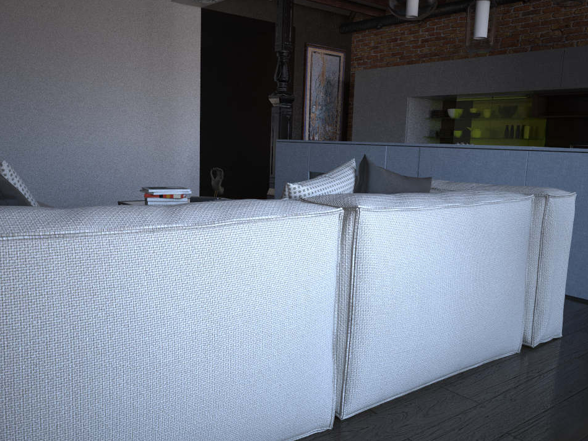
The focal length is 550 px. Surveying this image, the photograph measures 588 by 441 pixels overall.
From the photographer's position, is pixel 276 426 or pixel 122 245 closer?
pixel 122 245

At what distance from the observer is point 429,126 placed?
7.13m

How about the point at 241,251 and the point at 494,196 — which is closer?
the point at 241,251

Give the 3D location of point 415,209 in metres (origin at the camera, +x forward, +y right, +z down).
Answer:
(1.73, 0.38, -0.04)

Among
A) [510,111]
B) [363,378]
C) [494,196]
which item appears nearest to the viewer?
[363,378]

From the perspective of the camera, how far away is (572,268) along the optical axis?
10.2ft

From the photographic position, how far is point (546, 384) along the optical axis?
195 cm

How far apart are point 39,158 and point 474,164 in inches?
178

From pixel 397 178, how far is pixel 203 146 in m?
8.18

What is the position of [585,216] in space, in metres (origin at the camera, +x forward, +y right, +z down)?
(3.03, 1.60, -0.02)

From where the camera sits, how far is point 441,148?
3.73m

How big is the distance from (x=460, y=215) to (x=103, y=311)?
1.25 metres

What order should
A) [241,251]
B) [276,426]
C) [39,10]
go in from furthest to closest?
[39,10] → [276,426] → [241,251]

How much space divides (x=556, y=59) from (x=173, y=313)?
5349mm

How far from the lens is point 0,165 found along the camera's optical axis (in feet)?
5.71

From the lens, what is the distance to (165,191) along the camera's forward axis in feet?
11.2

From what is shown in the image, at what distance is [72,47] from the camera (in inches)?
233

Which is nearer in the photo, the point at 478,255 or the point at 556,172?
the point at 478,255

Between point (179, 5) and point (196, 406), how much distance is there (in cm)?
627

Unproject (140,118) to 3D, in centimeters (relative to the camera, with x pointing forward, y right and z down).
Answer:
(649, -182, -120)

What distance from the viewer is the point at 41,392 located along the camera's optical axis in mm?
1021

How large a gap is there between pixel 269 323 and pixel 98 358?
1.38 feet

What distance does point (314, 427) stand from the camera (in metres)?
1.56
